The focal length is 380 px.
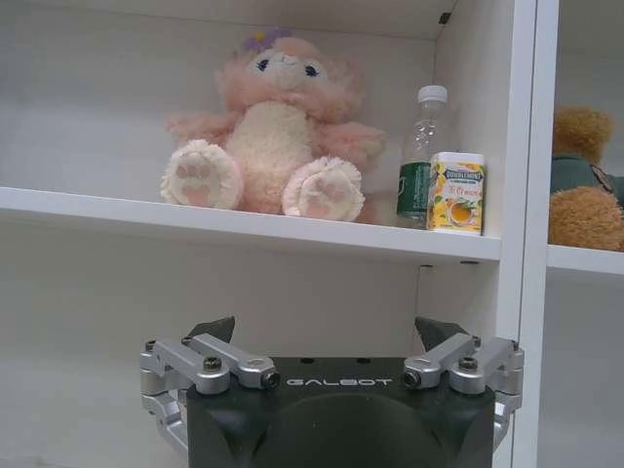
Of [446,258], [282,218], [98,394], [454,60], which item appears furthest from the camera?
[98,394]

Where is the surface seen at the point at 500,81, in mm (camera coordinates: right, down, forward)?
(173, -140, 339)

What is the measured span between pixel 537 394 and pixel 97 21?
734mm

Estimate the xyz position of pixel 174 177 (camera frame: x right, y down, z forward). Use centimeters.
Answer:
(-11.6, -5.2, 33.3)

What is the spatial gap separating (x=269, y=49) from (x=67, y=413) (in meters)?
0.560

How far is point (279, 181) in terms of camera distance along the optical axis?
40.3 cm

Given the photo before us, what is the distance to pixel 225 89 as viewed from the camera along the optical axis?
18.66 inches

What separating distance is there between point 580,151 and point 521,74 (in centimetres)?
20.2

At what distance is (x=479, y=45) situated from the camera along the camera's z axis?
15.71 inches

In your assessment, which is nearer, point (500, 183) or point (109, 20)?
point (500, 183)

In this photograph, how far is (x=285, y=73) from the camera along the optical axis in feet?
1.438

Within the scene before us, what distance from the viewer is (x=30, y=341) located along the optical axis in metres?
0.539

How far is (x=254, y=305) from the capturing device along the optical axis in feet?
1.777

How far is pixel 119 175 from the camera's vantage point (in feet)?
1.832

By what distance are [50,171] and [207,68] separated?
27.8 cm

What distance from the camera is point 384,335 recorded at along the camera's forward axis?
1.765 ft

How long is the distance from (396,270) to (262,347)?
0.218 metres

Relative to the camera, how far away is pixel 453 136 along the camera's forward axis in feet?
1.429

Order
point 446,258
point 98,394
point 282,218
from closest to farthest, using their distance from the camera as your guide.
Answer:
point 282,218, point 446,258, point 98,394

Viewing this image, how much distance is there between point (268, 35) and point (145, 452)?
581 mm

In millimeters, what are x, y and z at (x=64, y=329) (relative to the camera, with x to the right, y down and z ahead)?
(-345, 131, 540)

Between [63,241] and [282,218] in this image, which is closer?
[282,218]
